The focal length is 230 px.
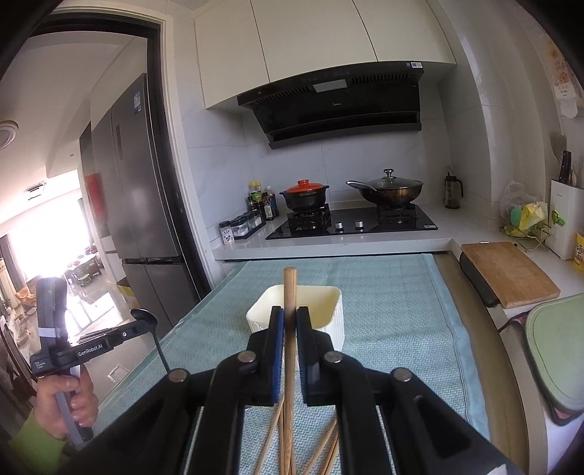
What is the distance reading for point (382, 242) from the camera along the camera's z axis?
0.75 metres

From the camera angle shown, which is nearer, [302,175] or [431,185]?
[431,185]

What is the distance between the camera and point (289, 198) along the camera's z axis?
3.532ft

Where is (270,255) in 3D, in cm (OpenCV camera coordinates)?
(-7.5, 0.9, 92.6)

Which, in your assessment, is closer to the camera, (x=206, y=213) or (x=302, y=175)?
(x=206, y=213)

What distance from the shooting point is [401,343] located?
0.39 m

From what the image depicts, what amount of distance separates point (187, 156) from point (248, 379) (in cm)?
102.0

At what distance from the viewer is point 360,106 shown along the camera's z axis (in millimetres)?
909

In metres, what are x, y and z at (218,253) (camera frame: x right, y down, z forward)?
(-0.333, 0.003, 1.030)

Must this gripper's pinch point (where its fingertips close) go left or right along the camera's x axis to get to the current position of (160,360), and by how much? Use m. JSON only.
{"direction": "left", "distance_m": 0.335}

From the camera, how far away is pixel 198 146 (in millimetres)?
925

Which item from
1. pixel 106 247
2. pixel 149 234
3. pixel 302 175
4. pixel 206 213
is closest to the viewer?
pixel 206 213

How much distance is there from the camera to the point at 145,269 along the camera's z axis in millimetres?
1249

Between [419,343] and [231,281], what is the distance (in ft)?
2.19

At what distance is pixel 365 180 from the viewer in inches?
47.63

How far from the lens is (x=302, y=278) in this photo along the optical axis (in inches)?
29.02

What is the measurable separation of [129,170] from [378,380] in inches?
55.20

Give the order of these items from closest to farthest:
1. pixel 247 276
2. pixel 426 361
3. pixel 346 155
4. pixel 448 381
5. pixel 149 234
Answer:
pixel 448 381, pixel 426 361, pixel 247 276, pixel 149 234, pixel 346 155

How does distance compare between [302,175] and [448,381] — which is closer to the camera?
[448,381]

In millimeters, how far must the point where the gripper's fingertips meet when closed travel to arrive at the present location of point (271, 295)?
348

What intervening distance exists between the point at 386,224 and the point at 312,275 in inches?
16.83

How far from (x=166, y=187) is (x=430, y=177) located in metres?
1.40

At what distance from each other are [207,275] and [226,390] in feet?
3.38

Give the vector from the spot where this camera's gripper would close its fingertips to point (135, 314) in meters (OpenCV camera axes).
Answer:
(-0.196, 0.042, 0.101)

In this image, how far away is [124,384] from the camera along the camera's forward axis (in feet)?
1.24

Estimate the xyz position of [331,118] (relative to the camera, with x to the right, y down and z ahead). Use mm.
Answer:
(225, -701, 1004)

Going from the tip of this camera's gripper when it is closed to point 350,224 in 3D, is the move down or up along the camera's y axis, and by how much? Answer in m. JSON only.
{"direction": "up", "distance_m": 0.168}
